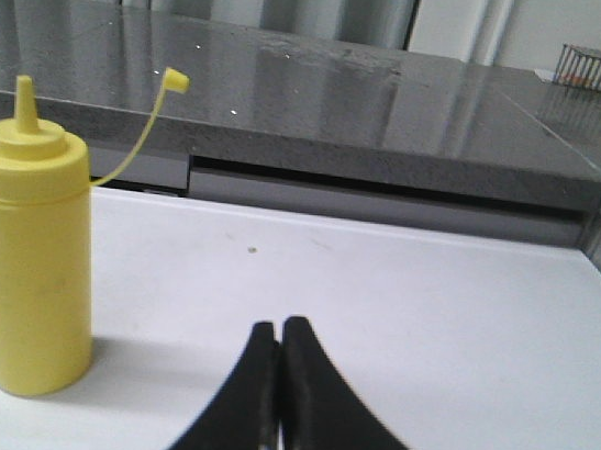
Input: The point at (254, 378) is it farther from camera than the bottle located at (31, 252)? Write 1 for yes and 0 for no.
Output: 0
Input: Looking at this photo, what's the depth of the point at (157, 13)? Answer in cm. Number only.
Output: 104.9
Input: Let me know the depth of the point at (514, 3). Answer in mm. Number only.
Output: 1065
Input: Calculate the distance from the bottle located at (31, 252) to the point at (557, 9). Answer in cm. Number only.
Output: 110.5
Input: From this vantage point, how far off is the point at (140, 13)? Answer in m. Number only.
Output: 1.021
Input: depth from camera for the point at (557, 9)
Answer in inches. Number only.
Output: 42.3
